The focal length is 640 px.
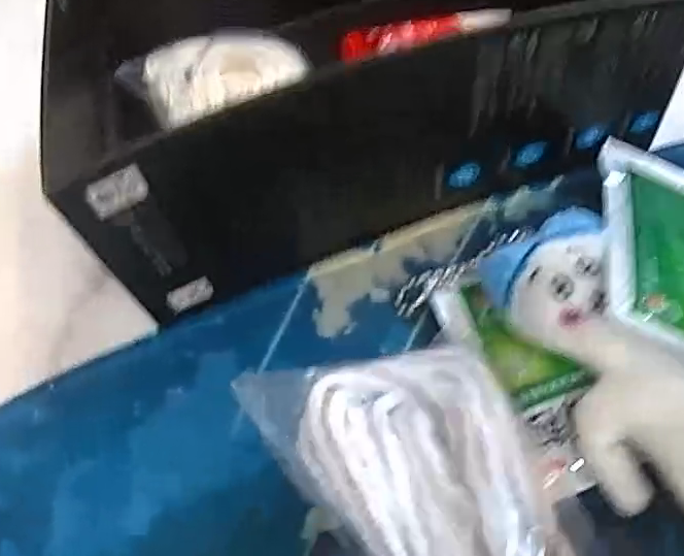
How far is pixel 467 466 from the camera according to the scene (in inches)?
4.59

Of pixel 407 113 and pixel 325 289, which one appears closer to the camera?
pixel 407 113

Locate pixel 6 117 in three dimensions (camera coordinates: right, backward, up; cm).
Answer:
(-15.1, -24.7, 7.5)

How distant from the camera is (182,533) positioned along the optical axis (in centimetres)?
15.1

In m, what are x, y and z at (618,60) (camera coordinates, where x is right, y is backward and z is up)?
(0.069, -0.149, 0.060)

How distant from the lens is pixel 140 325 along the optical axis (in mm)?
184

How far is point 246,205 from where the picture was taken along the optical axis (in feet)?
0.502

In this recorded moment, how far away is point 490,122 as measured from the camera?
157 mm

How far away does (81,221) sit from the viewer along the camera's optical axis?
0.135 m

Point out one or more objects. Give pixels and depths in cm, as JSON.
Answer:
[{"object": "black box", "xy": [375, 111], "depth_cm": 14.3}, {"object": "blue cap", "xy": [556, 231], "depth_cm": 15.2}]

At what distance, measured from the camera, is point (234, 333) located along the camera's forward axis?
0.581 feet

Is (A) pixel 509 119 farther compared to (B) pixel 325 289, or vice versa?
(B) pixel 325 289

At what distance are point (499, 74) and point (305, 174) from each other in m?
0.052

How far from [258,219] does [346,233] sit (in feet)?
0.096

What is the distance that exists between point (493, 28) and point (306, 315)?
9.1 cm

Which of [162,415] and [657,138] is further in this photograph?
[657,138]

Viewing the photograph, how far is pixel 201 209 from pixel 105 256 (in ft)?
0.087

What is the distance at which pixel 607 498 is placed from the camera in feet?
0.459
